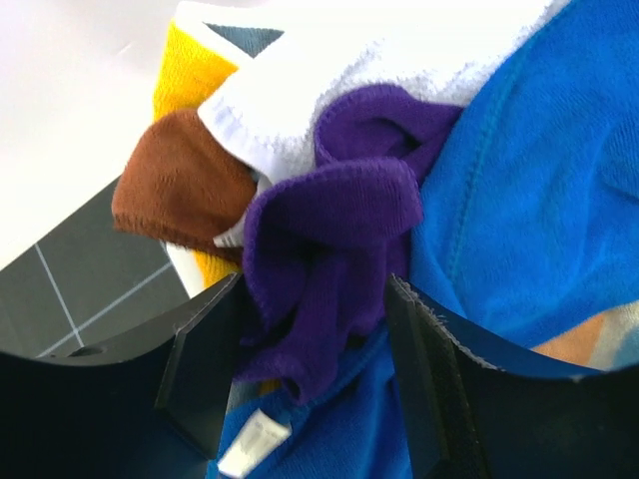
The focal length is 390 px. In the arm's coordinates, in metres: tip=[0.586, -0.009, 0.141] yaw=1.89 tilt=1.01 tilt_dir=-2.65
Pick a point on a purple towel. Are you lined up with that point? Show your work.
Purple towel: pixel (339, 210)
Spot straight below the gripper: (313, 286)
Offset right in the image ≈ 0.014 m
Offset up in the image ≈ 0.025 m
Image right, in the arm's axes = (cos(yaw), sin(yaw)) = (cos(1.89), sin(1.89)) = (-0.314, 0.949)
Image up, in the arm's axes = (-sin(yaw), cos(yaw)) = (-0.949, -0.314)
Move = offset right · image right + offset up · image up = 0.014 · (-0.314, 0.949) + 0.025 · (-0.949, -0.314) = (-0.028, 0.005) m
Goal = tip + move = (0.586, -0.009) + (-0.028, 0.005) = (0.558, -0.004) m
Distance to move = √((-0.028)² + 0.005²) = 0.028 m
Lined up (within 0.02 m)? 0.028 ≥ 0.02, so no
